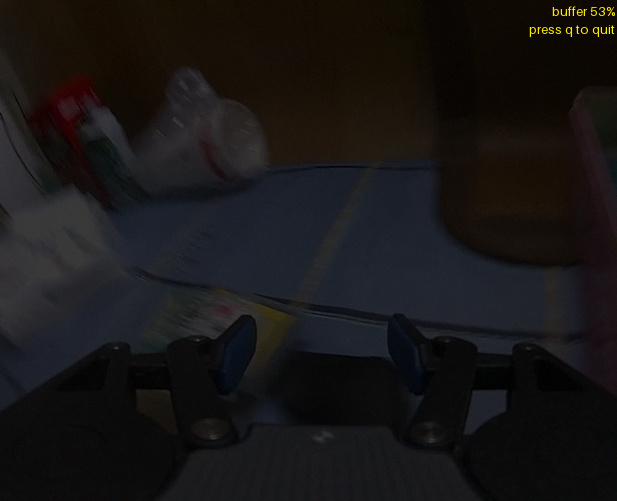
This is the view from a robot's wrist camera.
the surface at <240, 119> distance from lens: 38.5 cm.
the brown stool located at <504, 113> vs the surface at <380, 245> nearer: The surface at <380, 245>.
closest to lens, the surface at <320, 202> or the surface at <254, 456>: The surface at <254, 456>.
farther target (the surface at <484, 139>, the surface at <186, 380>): The surface at <484, 139>.
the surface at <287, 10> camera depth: 32.6 cm.
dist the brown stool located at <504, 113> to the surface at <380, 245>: 18.9 cm.
